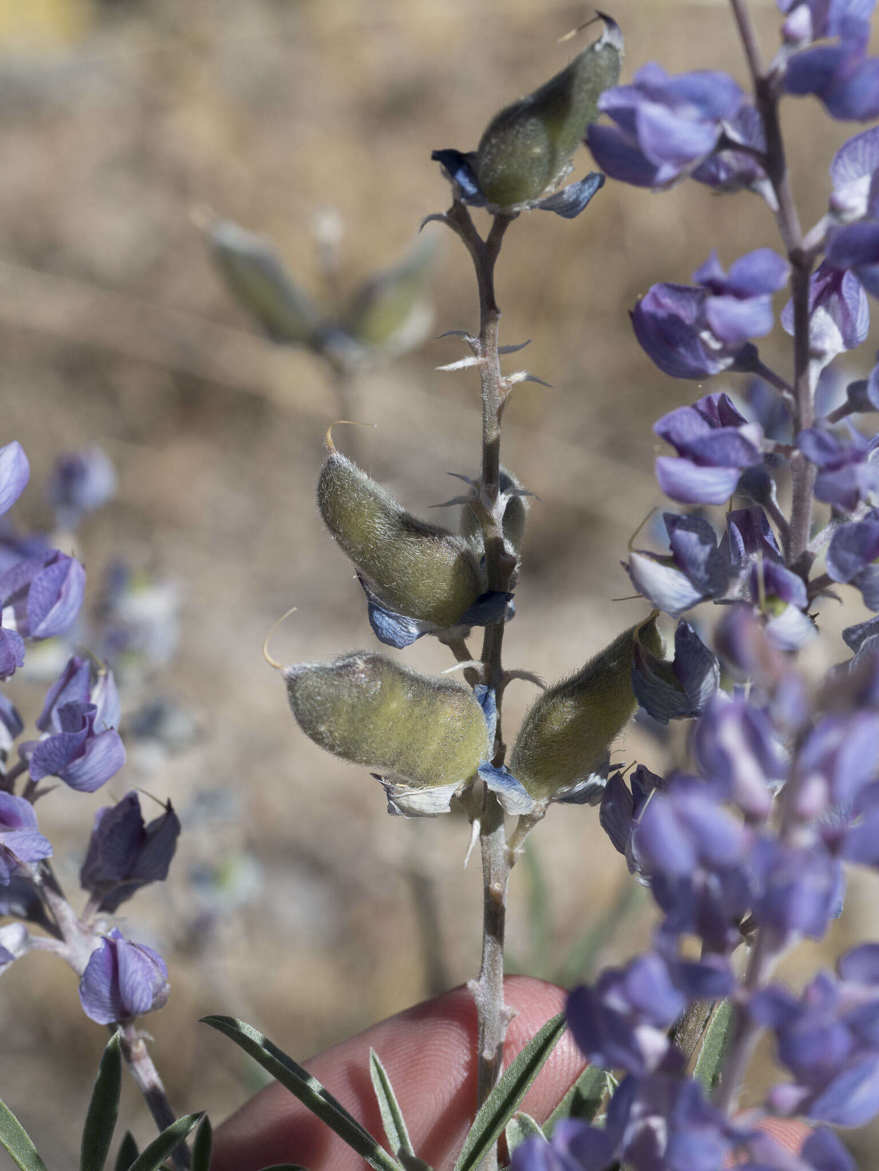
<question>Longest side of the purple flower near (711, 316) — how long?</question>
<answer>~0.4 in</answer>
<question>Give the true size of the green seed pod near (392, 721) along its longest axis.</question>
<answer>~0.7 in</answer>
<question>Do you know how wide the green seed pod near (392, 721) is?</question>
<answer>~0.3 in</answer>
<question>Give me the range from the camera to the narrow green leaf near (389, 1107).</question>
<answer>~5.2 in</answer>
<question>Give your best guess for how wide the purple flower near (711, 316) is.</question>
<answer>~0.3 in</answer>
